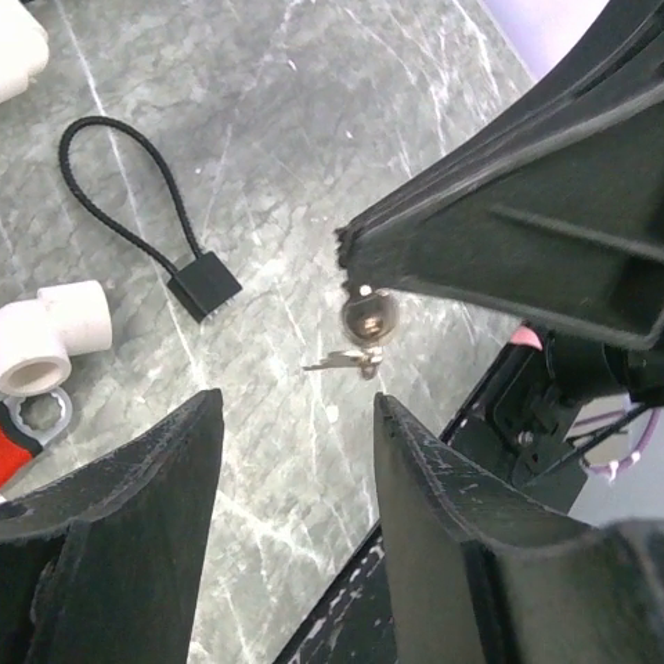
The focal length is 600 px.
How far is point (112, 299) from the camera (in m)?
0.343
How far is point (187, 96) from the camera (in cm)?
39.9
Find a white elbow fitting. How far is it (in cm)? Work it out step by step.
Pixel: (47, 328)
Edge pixels: (36, 297), (64, 380)
Size in pixels = √((64 - 36)² + (380 - 297)²) = 88 px
Actual size ≈ 4.3 cm
Depth = focal length × actual size / size in pixels = 600 × 4.3 / 88 = 29.3 cm
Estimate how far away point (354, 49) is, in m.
0.489
